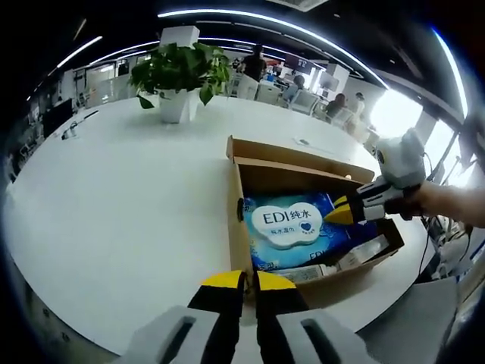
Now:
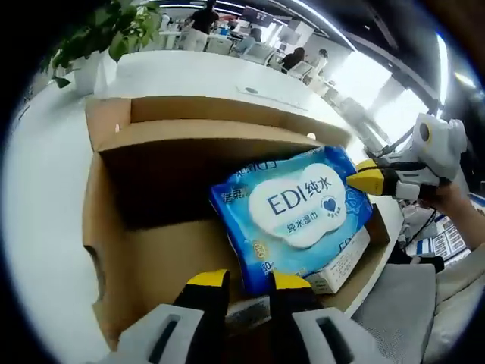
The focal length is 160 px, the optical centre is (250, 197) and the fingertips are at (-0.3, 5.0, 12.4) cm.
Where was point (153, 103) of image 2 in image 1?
[246, 146]
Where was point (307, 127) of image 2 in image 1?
[344, 171]
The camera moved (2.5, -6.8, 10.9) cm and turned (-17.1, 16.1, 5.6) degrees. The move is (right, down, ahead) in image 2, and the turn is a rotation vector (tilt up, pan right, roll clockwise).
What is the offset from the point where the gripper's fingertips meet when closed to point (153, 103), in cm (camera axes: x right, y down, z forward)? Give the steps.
In image 1: (246, 146)
Lens distortion: too large to triangulate
Depth ≈ 17.1 cm
Right of the camera ≈ -14.1 cm
Down from the camera ≈ -13.8 cm
Offset = (right, down, depth) − fingertips = (-14.1, -13.8, 17.1) − (-0.3, 5.0, 12.4) = (-13.8, -18.8, 4.7) cm
Is that point where the fingertips would close? no
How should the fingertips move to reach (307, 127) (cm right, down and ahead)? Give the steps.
In image 1: (344, 171)
Lens distortion: too large to triangulate
Depth ≈ 26.9 cm
Right of the camera ≈ 10.8 cm
Down from the camera ≈ -13.3 cm
Offset = (right, down, depth) − fingertips = (10.8, -13.3, 26.9) − (-0.3, 5.0, 12.4) = (11.1, -18.3, 14.5) cm
Is that point where the fingertips would close? no
